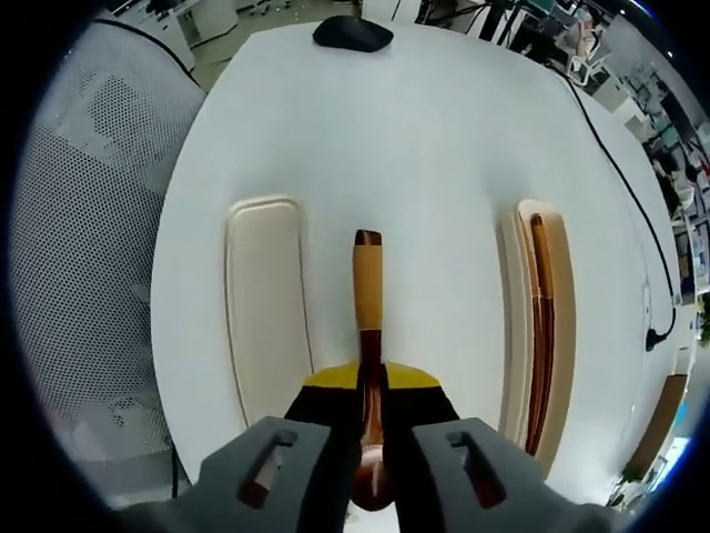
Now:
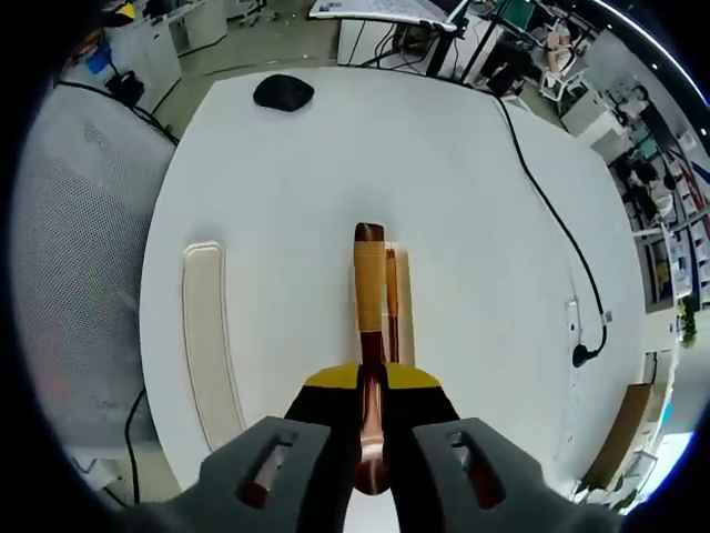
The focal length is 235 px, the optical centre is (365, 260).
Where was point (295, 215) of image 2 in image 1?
[411, 163]
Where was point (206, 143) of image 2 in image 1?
[255, 82]
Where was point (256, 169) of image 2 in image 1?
[339, 105]
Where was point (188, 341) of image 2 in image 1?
[240, 358]
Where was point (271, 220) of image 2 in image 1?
[376, 167]
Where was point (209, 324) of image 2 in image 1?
[280, 330]
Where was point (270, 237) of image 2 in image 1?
[379, 189]
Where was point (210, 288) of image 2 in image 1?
[279, 269]
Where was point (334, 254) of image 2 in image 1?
[471, 218]
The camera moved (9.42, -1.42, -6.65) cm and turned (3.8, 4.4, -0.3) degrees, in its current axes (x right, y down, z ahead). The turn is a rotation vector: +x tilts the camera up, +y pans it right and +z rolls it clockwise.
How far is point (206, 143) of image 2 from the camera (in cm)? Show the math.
Same point in image 1: (255, 82)
Lens distortion: too large to triangulate
Depth ≈ 24.6 cm
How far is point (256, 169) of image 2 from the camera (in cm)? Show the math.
Same point in image 1: (339, 105)
Lens distortion: too large to triangulate
Depth ≈ 24.3 cm
